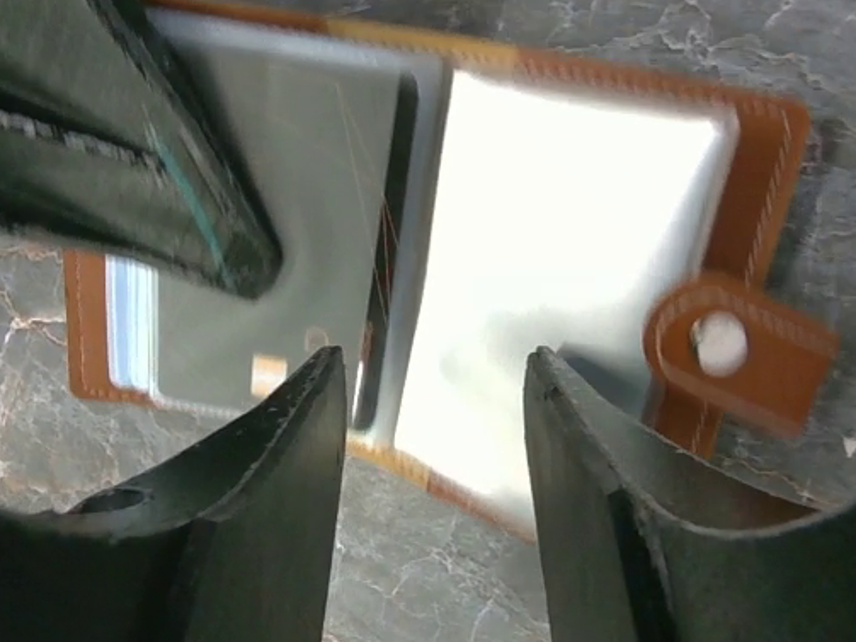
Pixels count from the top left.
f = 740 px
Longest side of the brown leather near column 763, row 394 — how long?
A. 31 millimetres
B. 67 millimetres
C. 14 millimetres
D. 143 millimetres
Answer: A.
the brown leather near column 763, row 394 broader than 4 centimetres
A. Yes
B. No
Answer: B.
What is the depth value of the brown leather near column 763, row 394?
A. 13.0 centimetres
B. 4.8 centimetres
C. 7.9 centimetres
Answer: A.
